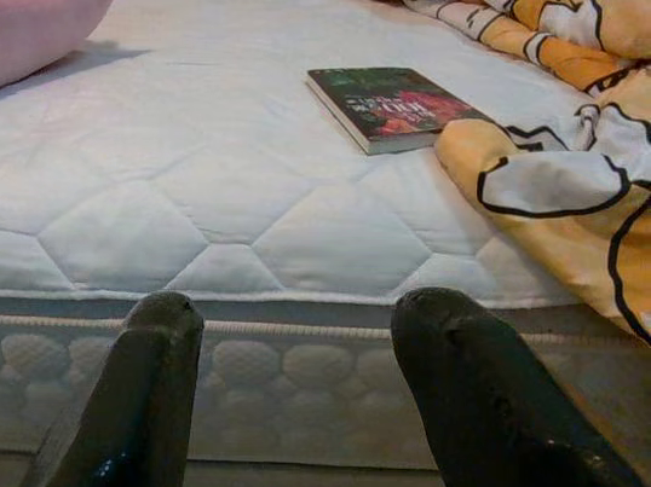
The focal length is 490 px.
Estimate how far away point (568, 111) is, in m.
0.55
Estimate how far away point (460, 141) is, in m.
0.46
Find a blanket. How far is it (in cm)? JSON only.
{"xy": [563, 184], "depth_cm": 39.4}
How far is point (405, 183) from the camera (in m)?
0.46
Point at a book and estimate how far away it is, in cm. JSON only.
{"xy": [393, 109], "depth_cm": 53.8}
